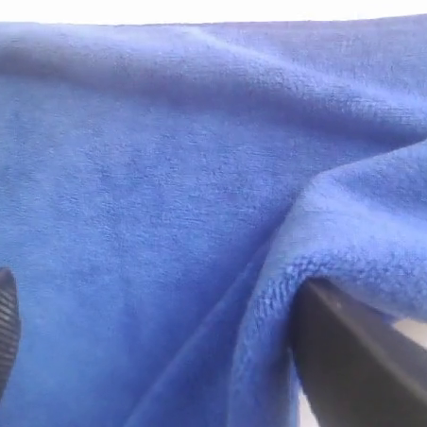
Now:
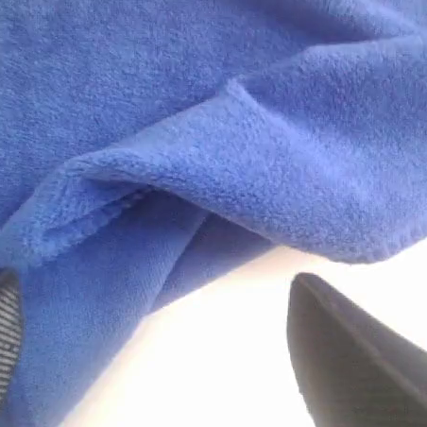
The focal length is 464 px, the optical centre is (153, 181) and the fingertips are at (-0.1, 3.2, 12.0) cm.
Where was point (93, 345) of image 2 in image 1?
out of view
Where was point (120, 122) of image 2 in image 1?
[194, 238]
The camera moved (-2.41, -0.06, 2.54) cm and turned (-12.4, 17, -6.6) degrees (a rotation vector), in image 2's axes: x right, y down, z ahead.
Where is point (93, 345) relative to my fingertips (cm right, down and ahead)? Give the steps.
In image 1: out of view, so can't triangulate
Estimated depth ≈ 14.6 cm
Right of the camera = (x − centre x) × depth ÷ focal length = (93 − 153) × 14.6 ÷ 464 = -1.9 cm
Down from the camera = (y − centre y) × depth ÷ focal length = (345 − 181) × 14.6 ÷ 464 = 5.2 cm
Offset = (right, down, depth) − fingertips = (-1.9, 5.2, 14.6) − (-0.1, 3.2, 12.0) = (-1.8, 2.0, 2.6) cm
Between the fingers? no
